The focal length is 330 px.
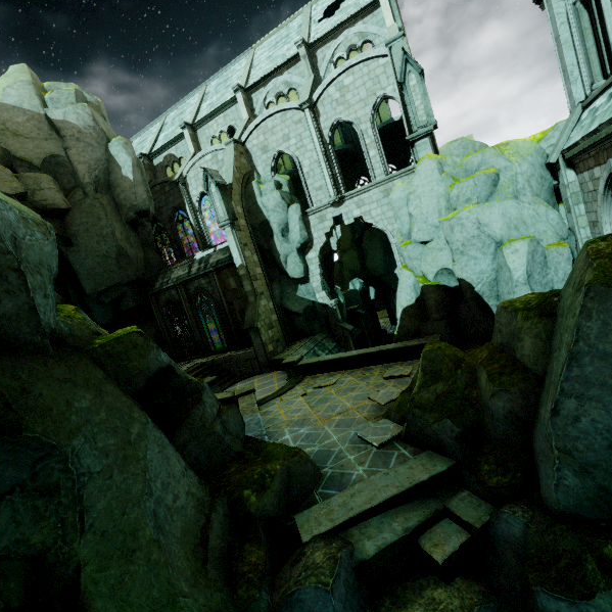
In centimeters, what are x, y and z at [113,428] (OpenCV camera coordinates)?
(-316, 201, 533)

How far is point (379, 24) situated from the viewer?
21.5 metres

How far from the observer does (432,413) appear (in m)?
7.59

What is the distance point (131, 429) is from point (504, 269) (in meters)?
12.2

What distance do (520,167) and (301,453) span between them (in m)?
12.1

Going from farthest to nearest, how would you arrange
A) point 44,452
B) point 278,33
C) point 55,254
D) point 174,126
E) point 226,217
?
point 174,126 → point 278,33 → point 226,217 → point 55,254 → point 44,452

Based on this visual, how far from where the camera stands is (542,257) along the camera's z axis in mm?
11274

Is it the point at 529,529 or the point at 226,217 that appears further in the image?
the point at 226,217

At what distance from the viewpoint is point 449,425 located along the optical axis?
23.4 feet

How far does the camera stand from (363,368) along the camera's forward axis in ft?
51.2

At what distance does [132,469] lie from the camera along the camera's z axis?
16.8 ft

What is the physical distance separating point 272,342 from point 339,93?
16160 mm

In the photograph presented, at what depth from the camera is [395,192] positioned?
15.5m

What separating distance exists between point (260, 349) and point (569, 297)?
662 inches

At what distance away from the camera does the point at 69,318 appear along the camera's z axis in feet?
25.0

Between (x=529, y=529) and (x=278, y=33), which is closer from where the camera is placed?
(x=529, y=529)

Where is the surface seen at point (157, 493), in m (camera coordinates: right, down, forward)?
(-2.42, 3.07, 5.32)

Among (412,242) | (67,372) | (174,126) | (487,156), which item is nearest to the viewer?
(67,372)

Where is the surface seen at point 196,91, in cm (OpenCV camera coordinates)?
(-1109, -2178, 3285)

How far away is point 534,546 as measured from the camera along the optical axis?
497 centimetres

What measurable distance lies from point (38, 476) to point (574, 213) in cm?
1558

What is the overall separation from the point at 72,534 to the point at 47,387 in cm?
204
